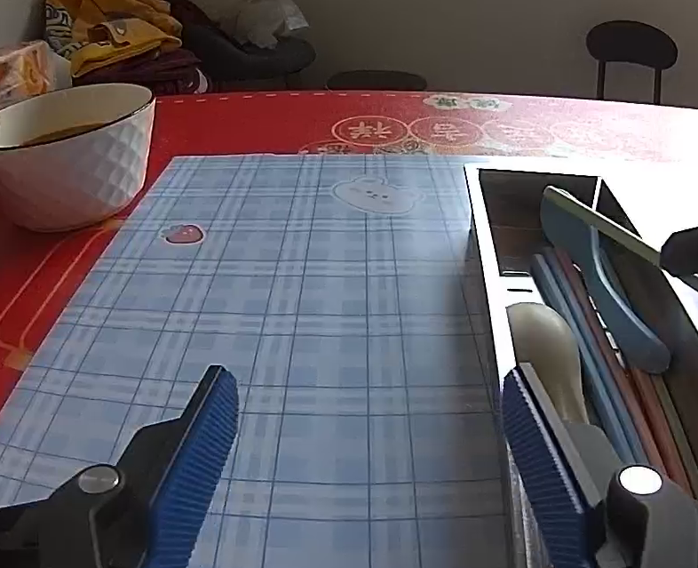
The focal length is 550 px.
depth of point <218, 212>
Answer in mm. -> 365
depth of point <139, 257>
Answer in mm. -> 318
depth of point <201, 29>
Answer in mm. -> 919
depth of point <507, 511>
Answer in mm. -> 175
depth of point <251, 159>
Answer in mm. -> 441
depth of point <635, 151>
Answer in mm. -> 467
